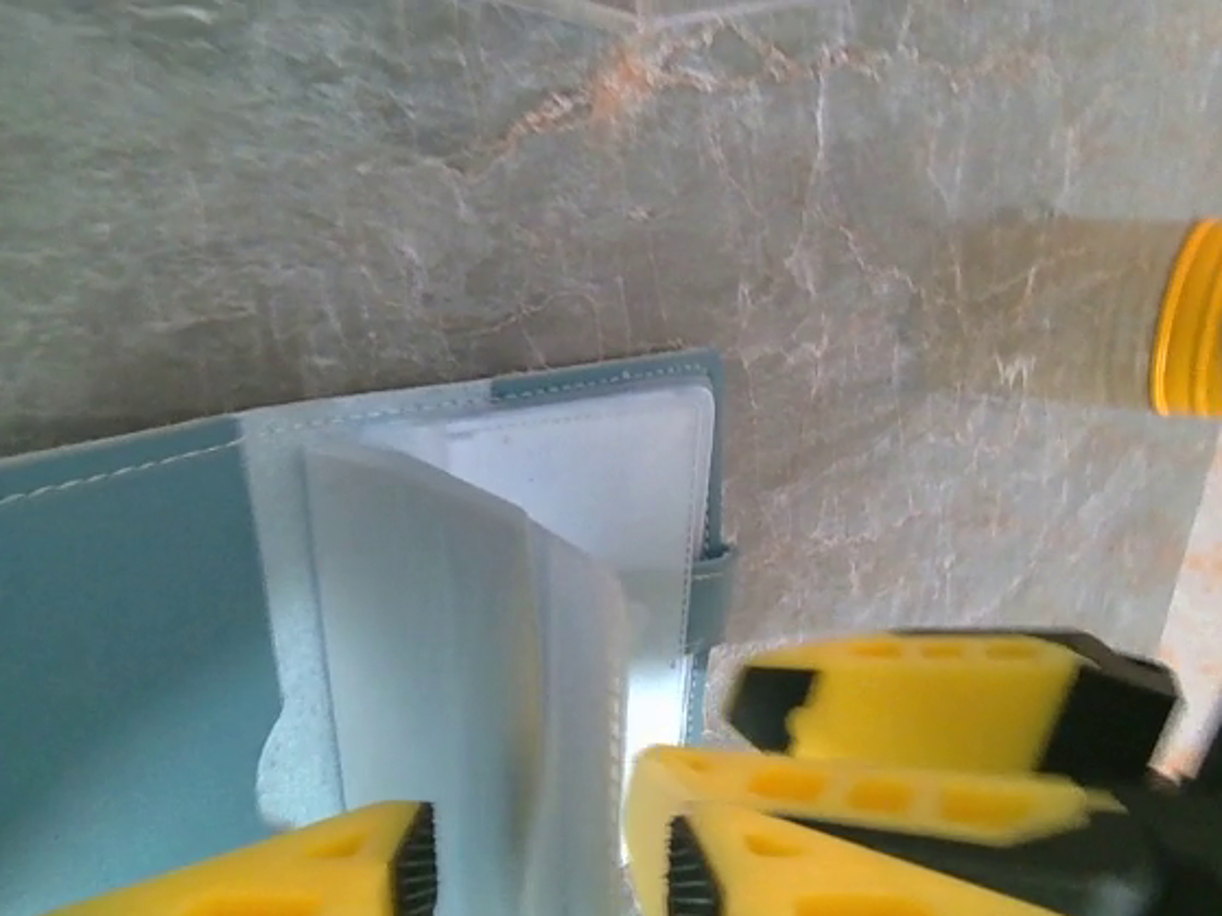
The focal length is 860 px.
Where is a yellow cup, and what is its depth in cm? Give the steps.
Location: (1207, 311)
Edges: (1188, 413), (1215, 219)
Size in the image = √((1215 − 1188)² + (413 − 219)²) = 196 px
Actual size ≈ 8.7 cm
Depth = focal length × actual size / size in the image = 860 × 8.7 / 196 = 38.2 cm
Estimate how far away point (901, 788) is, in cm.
11.1
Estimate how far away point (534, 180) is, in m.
0.137
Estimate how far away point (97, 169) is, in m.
0.096
